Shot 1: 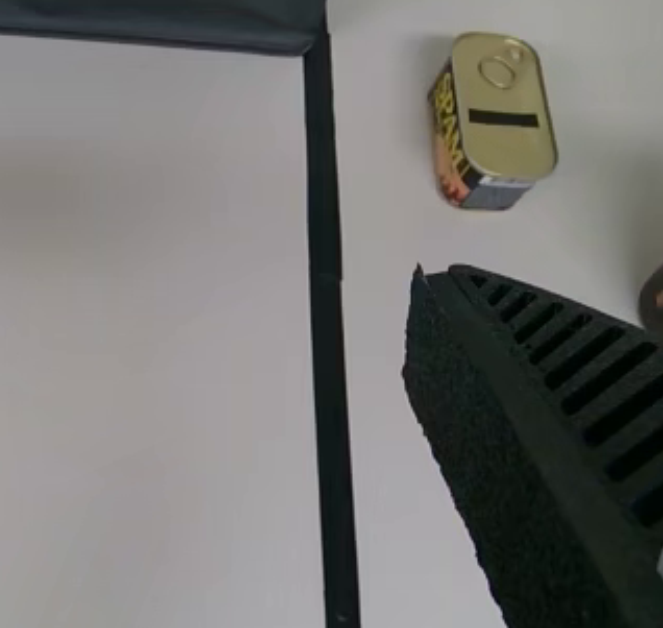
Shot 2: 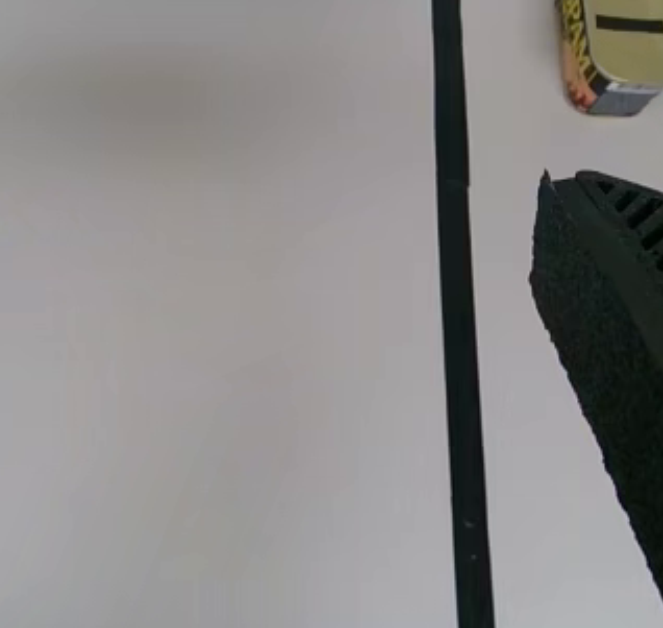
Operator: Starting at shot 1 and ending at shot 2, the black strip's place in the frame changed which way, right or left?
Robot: right
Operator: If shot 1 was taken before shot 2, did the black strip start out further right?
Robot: no
